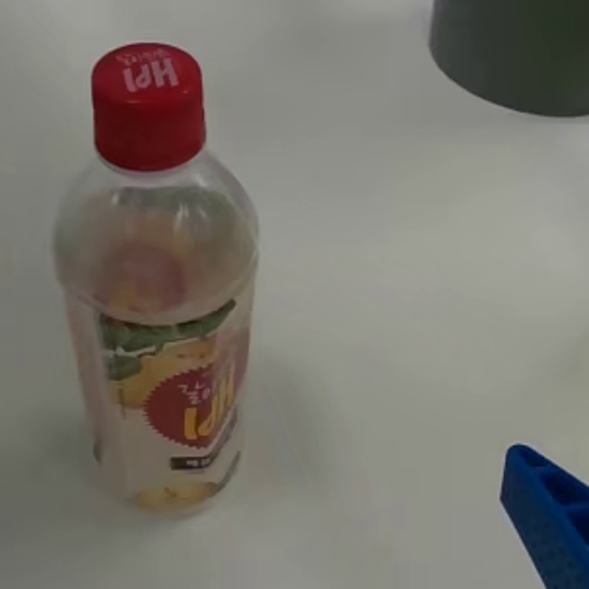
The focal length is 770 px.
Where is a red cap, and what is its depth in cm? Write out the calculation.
Pixel: (140, 107)
Opposite edges: (143, 43), (152, 169)
Span in pixels = √((152 − 143)² + (169 − 43)²) = 126 px
Physical span ≈ 3.5 cm
Distance = focal length × physical span ÷ span in pixels = 770 × 3.5 ÷ 126 = 21.4 cm
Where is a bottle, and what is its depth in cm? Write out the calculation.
Pixel: (156, 263)
Opposite edges: (59, 278), (253, 278)
Span in pixels = 253 − 59 = 194 px
Physical span ≈ 6.1 cm
Distance = focal length × physical span ÷ span in pixels = 770 × 6.1 ÷ 194 = 24.2 cm
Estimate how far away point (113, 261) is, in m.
0.226
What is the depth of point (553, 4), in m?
0.482
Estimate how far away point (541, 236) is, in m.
0.467
